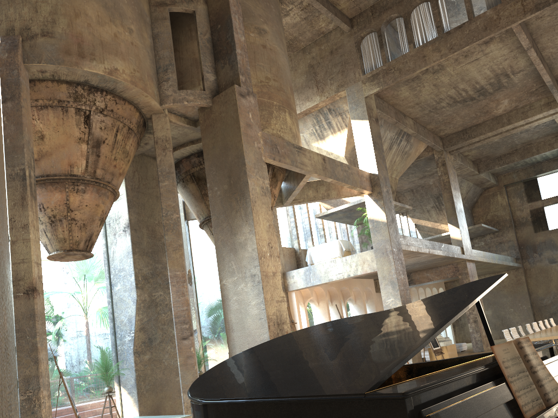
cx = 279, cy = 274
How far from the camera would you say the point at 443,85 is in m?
16.4

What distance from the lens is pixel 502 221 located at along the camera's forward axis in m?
27.9

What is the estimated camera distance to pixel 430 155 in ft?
70.2

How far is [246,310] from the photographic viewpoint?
29.1 feet

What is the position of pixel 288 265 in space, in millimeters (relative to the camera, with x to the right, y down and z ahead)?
(362, -317, 18166)

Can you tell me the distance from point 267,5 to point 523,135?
15.1 meters

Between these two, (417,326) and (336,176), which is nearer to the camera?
(417,326)

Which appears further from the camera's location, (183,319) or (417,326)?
(183,319)

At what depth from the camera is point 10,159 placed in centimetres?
714

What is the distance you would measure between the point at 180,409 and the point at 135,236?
421 cm

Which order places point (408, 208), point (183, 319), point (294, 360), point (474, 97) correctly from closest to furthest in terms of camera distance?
point (294, 360), point (183, 319), point (474, 97), point (408, 208)

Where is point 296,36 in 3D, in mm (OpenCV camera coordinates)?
(597, -7999, 16148)

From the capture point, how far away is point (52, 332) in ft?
139

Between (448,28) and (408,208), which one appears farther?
(408,208)

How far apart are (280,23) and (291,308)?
9.24m

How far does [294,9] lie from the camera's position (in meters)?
14.8

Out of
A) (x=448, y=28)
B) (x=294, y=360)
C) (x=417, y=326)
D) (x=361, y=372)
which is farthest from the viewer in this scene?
(x=448, y=28)

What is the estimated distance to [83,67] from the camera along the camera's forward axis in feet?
25.8

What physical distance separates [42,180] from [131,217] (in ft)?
8.94

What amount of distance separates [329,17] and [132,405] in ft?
41.3

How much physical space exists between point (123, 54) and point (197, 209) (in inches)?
180

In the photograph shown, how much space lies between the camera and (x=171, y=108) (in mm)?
9682

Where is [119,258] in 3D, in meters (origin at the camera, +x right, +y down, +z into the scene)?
(-3.73, -0.35, 11.16)
